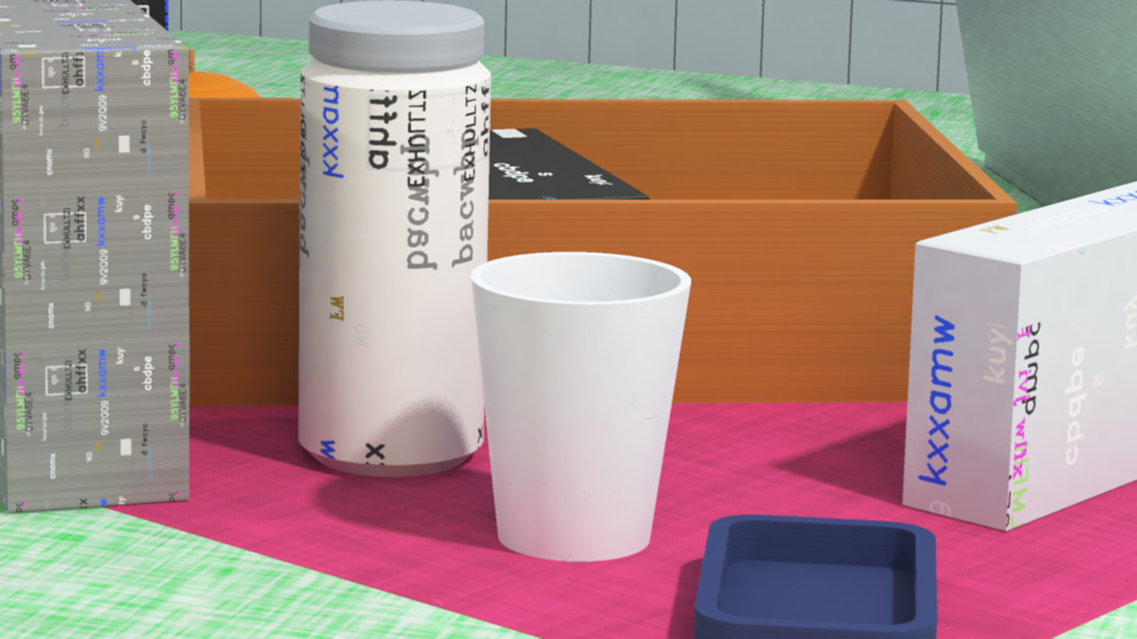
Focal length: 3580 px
the tray at x=816, y=579 depth estimate = 110.5 centimeters
farther from viewpoint pixel x=1050, y=193 vs the jar at x=392, y=236 = pixel x=1050, y=193
shallower of pixel x=1033, y=145 and pixel x=419, y=343 = pixel x=419, y=343
